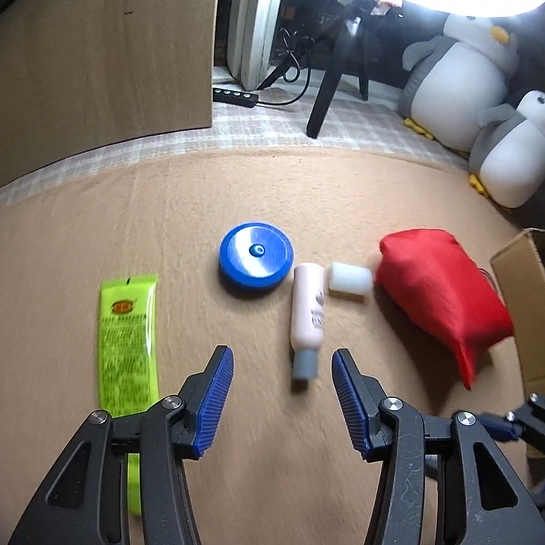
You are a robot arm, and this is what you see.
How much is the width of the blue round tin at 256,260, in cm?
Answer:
5.1
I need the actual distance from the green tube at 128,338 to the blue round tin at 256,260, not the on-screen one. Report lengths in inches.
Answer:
3.8
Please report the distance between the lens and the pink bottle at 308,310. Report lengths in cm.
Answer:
15.5
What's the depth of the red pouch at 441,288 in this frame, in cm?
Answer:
14.6
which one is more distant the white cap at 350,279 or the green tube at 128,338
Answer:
white cap
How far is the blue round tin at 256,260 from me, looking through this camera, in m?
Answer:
0.169
